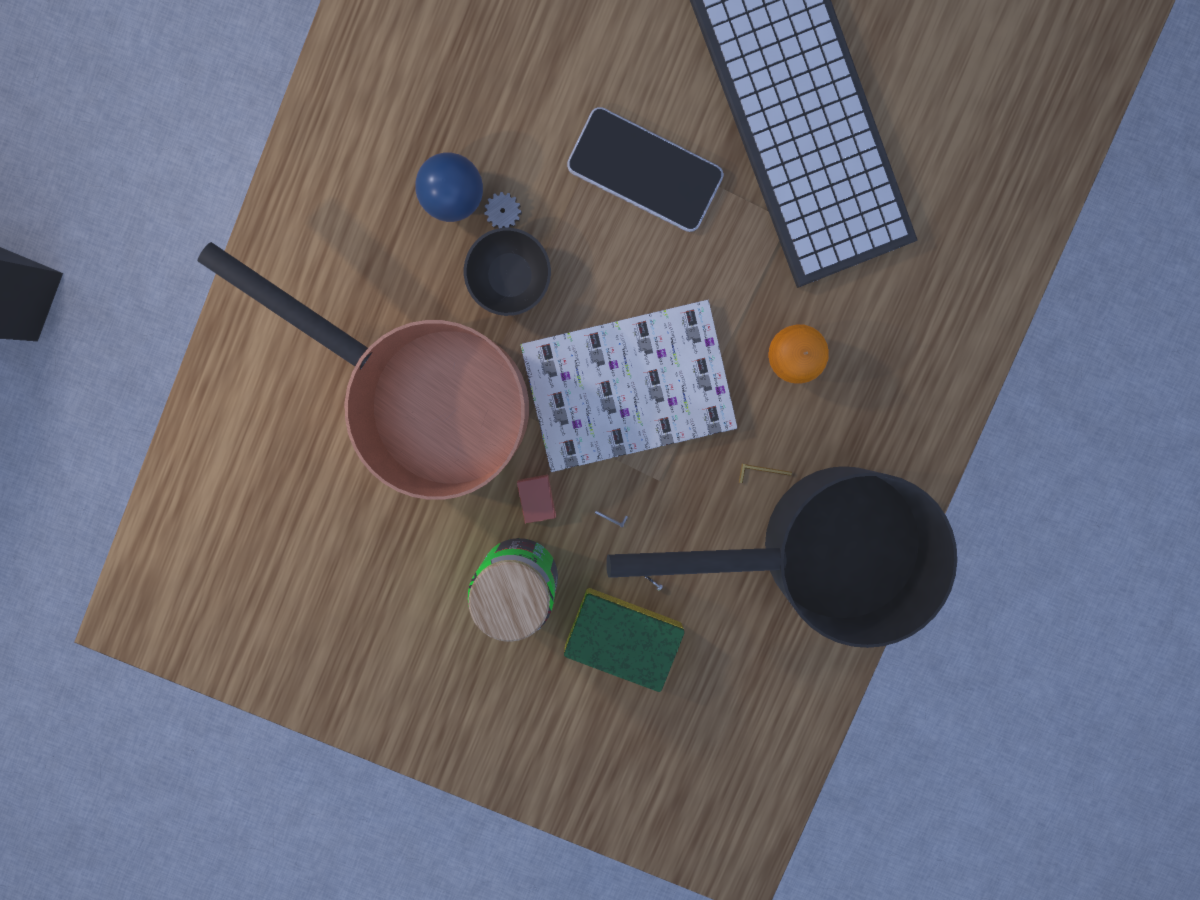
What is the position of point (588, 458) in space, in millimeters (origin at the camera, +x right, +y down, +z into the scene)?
(-12, 9, 958)

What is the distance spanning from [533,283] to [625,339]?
0.364ft

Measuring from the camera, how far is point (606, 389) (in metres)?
0.952

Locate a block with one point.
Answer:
(536, 499)

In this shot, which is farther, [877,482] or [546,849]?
[546,849]

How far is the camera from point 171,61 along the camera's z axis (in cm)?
168.8

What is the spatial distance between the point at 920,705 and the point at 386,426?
4.210 ft

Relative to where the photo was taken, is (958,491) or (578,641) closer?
(578,641)

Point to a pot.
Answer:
(840, 556)

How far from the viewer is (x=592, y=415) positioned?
37.57 inches

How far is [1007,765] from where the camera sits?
1789 millimetres

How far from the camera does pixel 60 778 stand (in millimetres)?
1785

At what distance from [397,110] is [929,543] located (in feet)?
2.306

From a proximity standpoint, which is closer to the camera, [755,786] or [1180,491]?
[755,786]

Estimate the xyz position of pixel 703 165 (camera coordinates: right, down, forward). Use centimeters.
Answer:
(10.5, -29.0, 93.9)

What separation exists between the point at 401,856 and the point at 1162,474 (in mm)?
1636

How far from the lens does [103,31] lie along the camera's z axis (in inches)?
66.28

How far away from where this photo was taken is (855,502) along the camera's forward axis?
97.1 cm

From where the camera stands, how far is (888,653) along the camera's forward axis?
5.815ft
